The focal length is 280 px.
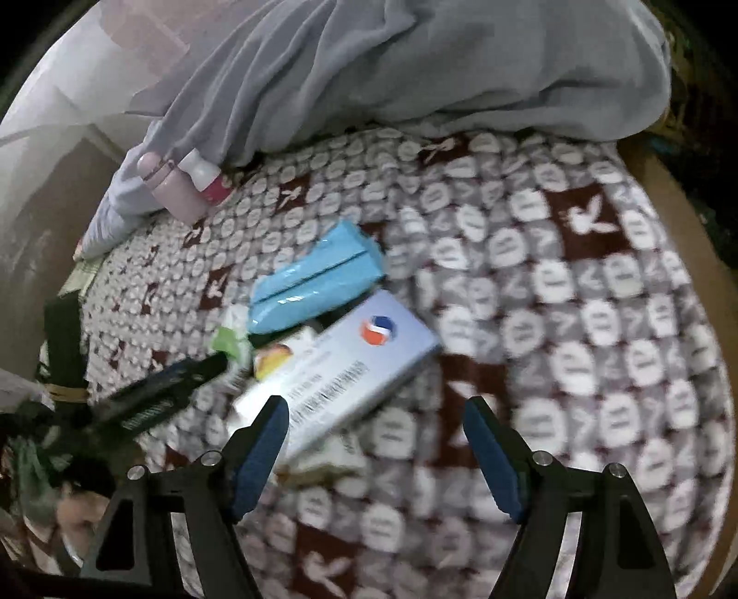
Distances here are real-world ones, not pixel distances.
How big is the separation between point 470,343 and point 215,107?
15.79 inches

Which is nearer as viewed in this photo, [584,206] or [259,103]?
[584,206]

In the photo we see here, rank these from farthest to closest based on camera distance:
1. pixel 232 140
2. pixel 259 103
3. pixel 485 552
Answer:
1. pixel 232 140
2. pixel 259 103
3. pixel 485 552

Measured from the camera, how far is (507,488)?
0.216 feet

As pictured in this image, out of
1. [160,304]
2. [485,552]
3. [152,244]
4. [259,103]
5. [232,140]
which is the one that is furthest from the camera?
[152,244]

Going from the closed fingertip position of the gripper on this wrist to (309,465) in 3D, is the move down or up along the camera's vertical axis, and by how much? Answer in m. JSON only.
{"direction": "down", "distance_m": 0.037}

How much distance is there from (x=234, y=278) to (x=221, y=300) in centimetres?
3.0

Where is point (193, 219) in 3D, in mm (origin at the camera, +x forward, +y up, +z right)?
(397, 187, -307)

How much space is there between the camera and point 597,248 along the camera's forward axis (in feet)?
0.419

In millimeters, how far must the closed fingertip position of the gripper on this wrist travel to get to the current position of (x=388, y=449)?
39

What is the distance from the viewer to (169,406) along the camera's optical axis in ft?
0.441

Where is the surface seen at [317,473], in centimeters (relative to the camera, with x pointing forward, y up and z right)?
(13.7, -7.9, -2.9)

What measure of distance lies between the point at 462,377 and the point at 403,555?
103 millimetres

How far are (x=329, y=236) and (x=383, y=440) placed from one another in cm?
15.4

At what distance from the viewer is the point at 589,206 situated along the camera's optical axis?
0.440 feet

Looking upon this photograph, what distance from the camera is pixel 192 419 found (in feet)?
0.766

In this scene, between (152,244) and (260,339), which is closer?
(260,339)

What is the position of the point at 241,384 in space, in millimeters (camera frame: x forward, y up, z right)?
(225, -50, -112)

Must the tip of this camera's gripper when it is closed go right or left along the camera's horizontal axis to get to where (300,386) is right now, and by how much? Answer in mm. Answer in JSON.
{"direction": "left", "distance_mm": 38}

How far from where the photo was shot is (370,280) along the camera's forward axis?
169 mm

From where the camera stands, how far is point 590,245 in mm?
131

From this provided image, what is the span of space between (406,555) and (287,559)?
3.44 inches

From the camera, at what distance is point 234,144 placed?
29.8 cm

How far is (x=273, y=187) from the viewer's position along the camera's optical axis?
0.327 meters

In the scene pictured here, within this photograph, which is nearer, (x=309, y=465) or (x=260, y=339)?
(x=309, y=465)

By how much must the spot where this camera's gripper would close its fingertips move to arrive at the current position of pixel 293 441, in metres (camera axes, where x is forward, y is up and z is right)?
(0.003, -0.021, -0.041)

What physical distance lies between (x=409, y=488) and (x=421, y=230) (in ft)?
0.525
